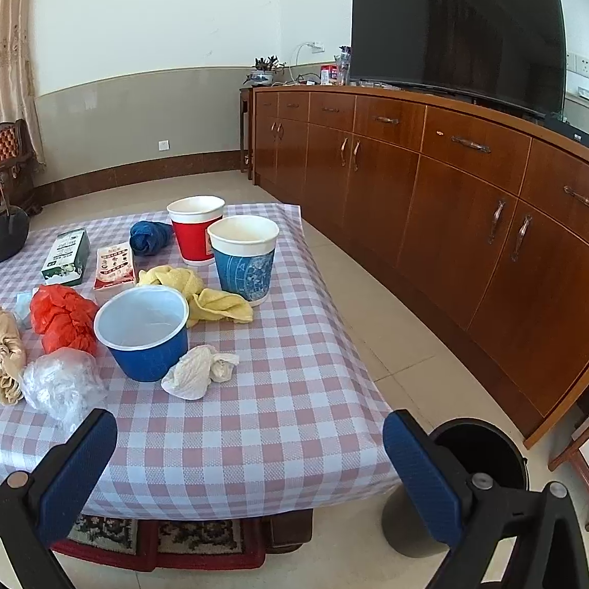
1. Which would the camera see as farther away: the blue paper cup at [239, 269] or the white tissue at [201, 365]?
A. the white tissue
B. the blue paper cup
B
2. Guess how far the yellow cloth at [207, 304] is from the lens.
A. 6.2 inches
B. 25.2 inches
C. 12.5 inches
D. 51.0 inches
C
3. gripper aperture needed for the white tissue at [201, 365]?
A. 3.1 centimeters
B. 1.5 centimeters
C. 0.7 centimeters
A
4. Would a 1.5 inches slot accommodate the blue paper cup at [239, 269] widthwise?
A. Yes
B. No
B
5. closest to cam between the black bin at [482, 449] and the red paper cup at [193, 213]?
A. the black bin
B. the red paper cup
B
